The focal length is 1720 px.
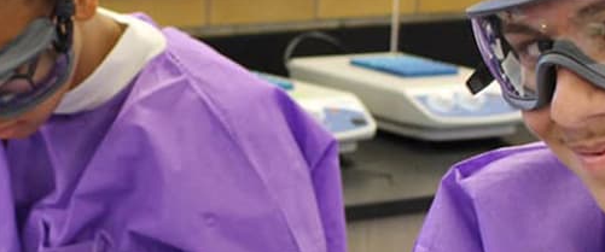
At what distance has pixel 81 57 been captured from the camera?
206cm

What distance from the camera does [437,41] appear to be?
12.2 feet

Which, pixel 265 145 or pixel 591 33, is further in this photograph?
pixel 265 145

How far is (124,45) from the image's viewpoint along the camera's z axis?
2077 millimetres

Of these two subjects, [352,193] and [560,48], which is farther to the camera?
[352,193]

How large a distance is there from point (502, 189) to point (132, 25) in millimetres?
632

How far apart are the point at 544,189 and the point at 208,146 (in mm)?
517

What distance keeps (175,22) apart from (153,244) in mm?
1389

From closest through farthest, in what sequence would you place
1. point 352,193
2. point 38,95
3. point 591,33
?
point 591,33 < point 38,95 < point 352,193

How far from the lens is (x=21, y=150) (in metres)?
2.10

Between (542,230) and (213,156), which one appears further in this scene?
(213,156)

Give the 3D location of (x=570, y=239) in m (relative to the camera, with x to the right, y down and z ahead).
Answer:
(0.26, 0.11, 1.64)

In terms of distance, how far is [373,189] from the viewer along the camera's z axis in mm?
2774

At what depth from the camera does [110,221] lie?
2054 millimetres

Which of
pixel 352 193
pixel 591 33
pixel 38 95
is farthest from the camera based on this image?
pixel 352 193

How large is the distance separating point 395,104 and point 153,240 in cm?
110

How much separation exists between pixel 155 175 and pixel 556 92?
2.32ft

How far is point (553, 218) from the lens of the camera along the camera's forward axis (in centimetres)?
165

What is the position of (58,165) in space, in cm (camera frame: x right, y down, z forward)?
(-29, 5, 207)

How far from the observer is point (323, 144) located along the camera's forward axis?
2182mm

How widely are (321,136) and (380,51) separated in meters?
1.48

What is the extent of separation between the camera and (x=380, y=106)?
311cm

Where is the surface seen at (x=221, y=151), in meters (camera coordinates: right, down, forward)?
(-0.10, 0.03, 2.06)
